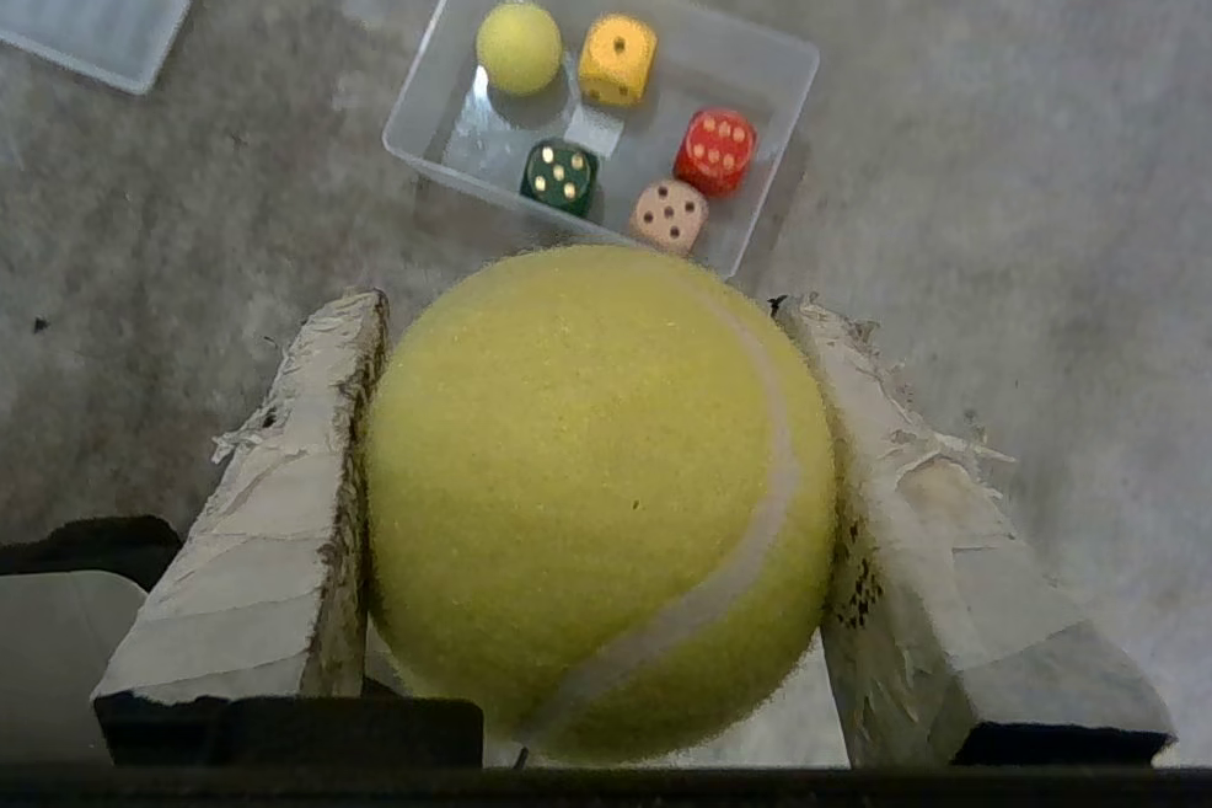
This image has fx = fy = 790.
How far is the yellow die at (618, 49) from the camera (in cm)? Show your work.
Real size ≈ 6.4 cm
Edges: (603, 104), (628, 16)
Apparent size = sqrt((628 - 603)^2 + (104 - 16)^2) = 91 px
Depth = focal length * real size / apparent size = 790 * 6.4 / 91 = 55.6 cm
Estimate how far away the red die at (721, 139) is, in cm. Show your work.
Real size ≈ 6.0 cm
Edges: (697, 188), (735, 112)
Apparent size = sqrt((735 - 697)^2 + (188 - 112)^2) = 85 px
Depth = focal length * real size / apparent size = 790 * 6.0 / 85 = 55.8 cm
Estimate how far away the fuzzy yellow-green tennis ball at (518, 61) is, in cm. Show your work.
Real size ≈ 6.5 cm
Edges: (518, 1), (518, 95)
Apparent size = 95 - 1 = 94 px
Depth = focal length * real size / apparent size = 790 * 6.5 / 94 = 54.6 cm
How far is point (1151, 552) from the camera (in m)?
0.581
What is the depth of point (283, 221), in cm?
63.6
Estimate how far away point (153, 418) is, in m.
0.634
